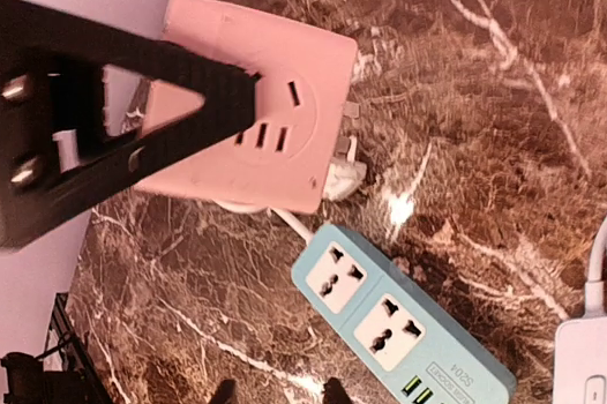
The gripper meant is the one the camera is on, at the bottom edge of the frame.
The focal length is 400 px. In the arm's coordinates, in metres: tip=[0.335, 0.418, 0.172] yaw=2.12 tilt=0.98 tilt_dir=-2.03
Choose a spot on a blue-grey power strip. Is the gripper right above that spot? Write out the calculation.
Blue-grey power strip: at (449, 383)
Spot straight below the gripper: (433, 352)
Offset right in the picture: about 0.009 m
Offset up in the picture: about -0.017 m
Picture right, in the arm's axes = (cos(yaw), sin(yaw)) = (cos(2.12), sin(2.12)) = (-0.522, 0.853)
Picture up, in the arm's axes = (-sin(yaw), cos(yaw)) = (-0.853, -0.522)
Move = offset right * picture right + offset up * picture up = 0.009 * (-0.522, 0.853) + (-0.017) * (-0.853, -0.522) = (0.010, 0.017) m
Goal = tip + move = (0.335, 0.418) + (0.010, 0.017) = (0.345, 0.435) m
Distance to move = sqrt(0.010^2 + 0.017^2) = 0.01972 m
Lined up (within 0.02 m)? 0.01972 < 0.02, so yes
